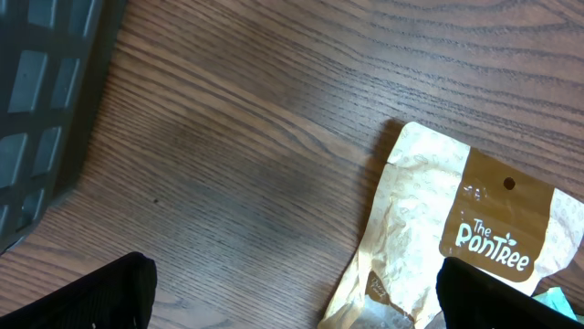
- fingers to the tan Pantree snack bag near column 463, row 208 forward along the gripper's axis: 0.07 m.
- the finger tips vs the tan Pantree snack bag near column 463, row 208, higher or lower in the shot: Lower.
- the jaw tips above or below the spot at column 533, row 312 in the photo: Above.
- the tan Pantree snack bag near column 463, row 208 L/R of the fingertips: Right.
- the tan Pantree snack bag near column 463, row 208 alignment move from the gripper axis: Right by 0.10 m, down by 0.03 m.
